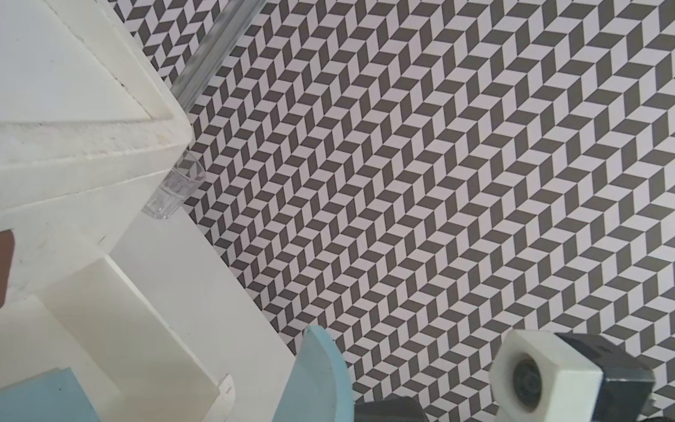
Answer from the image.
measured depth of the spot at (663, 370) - 597 millimeters
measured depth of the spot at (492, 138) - 637 millimeters
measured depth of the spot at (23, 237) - 152 millimeters
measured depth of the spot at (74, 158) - 148 millimeters
